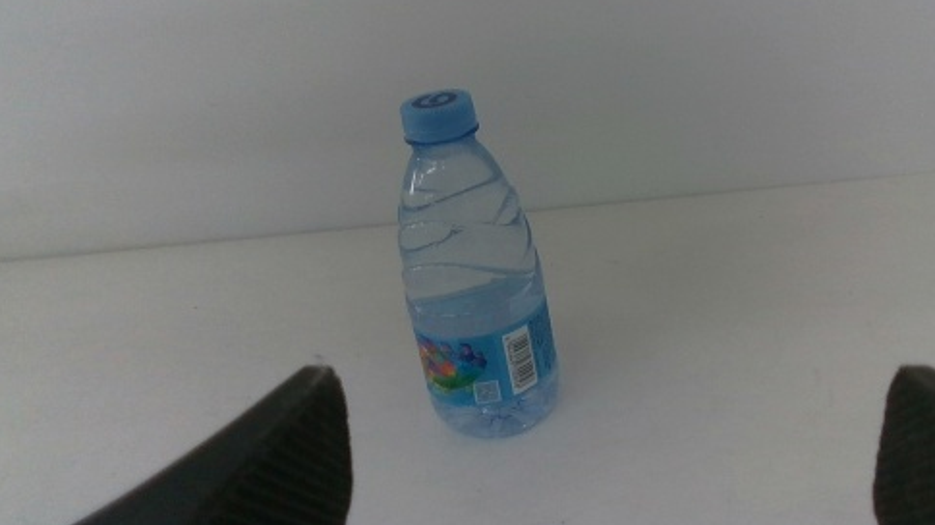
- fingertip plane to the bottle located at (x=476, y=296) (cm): 24.7
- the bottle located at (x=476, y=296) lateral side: left
